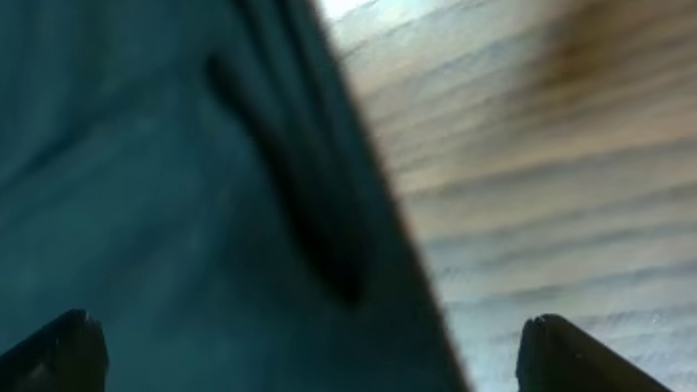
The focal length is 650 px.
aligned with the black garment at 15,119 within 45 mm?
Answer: no
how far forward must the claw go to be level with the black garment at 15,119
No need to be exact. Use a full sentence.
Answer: Projected onto the approach axis, the distance from the fingertips to the black garment at 15,119 comes to 79 mm.
